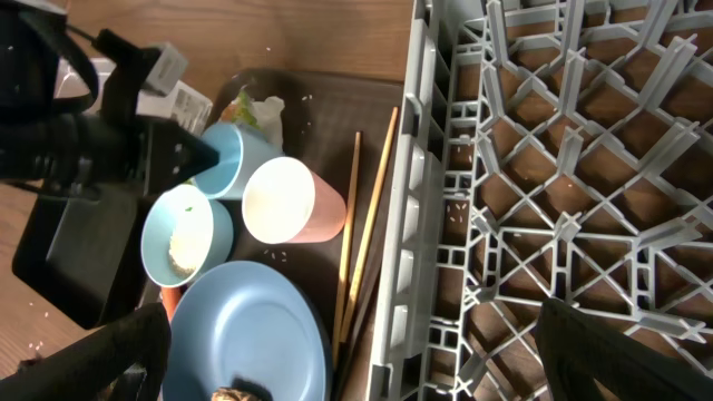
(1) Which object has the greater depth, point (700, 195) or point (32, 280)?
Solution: Point (32, 280)
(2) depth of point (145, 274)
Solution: 19.4 in
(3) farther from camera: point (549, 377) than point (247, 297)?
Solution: No
